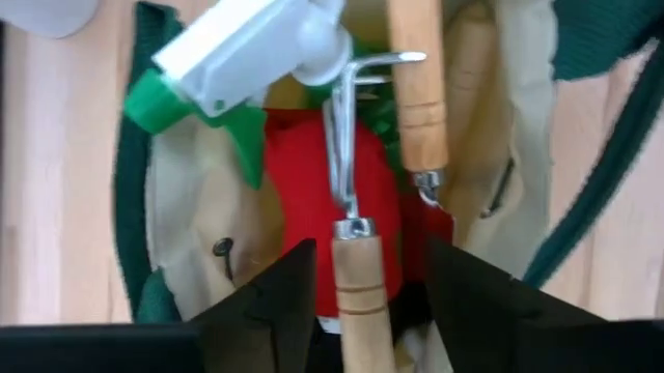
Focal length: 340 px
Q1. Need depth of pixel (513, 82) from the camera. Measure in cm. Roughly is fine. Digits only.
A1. 11

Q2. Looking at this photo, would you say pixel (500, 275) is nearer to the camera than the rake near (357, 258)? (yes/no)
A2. yes

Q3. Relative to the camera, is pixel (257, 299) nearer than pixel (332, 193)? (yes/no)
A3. yes

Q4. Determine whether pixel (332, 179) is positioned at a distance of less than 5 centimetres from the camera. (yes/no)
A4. no

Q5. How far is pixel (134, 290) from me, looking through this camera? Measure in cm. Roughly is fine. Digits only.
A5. 13

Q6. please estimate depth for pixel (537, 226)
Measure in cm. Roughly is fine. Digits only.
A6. 12

